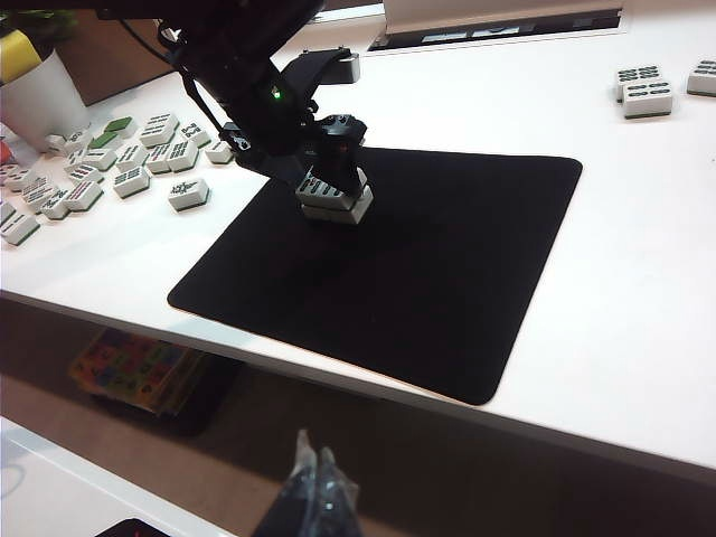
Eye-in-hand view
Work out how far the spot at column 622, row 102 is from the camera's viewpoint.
53.7 cm
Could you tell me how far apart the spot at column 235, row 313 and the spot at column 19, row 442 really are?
26.3 cm
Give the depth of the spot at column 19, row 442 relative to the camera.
52.3 cm
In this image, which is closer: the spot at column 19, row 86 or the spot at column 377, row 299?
The spot at column 377, row 299
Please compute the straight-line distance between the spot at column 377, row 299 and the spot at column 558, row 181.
21.5 cm
